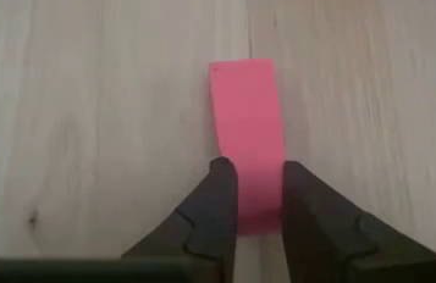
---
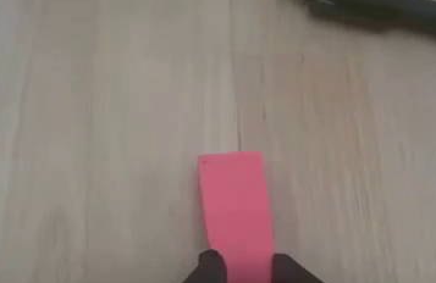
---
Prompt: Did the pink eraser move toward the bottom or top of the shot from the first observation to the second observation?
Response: bottom

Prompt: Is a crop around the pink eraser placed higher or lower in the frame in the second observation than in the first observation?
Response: lower

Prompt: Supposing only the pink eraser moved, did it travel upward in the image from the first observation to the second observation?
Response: no

